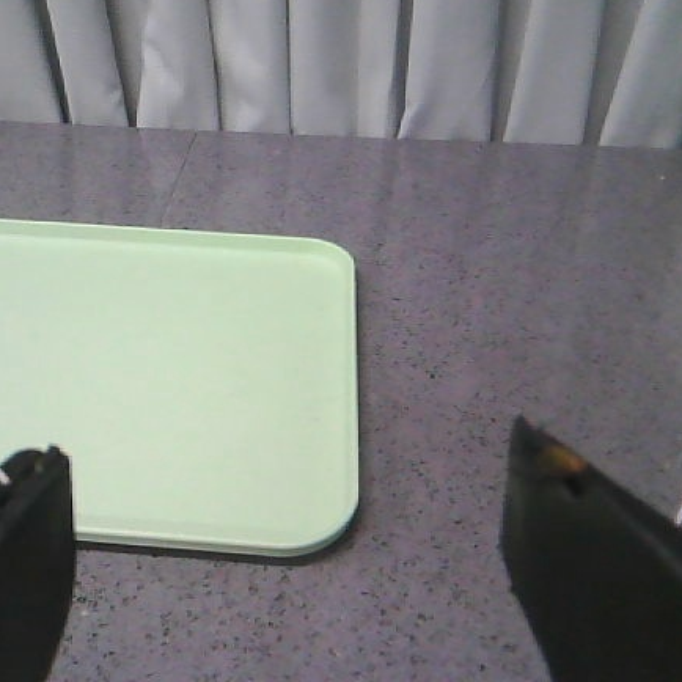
Left or right of the claw is the light-green tray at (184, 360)?
Answer:
Relative to my fingers, the light-green tray is on my left.
How far to go forward till I'm level with the light-green tray? (Unit: mm) A rough figure will do.
Answer:
The along-axis distance from the fingertips to the light-green tray works out to 297 millimetres.
